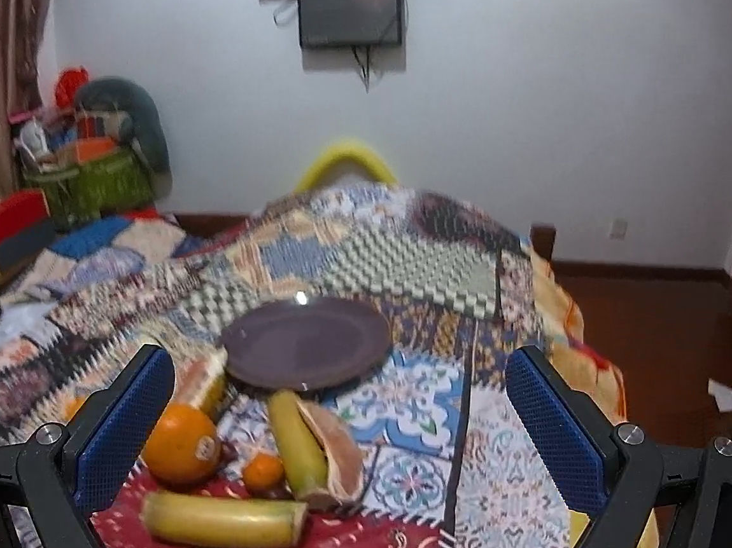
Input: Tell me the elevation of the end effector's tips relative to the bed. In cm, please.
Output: 18.7 cm
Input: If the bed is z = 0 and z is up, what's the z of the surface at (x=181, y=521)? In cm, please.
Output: 2.2 cm
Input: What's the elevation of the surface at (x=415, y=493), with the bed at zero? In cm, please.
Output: 0.0 cm
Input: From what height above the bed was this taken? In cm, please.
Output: 27.1 cm
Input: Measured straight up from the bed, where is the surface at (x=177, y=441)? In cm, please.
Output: 3.7 cm
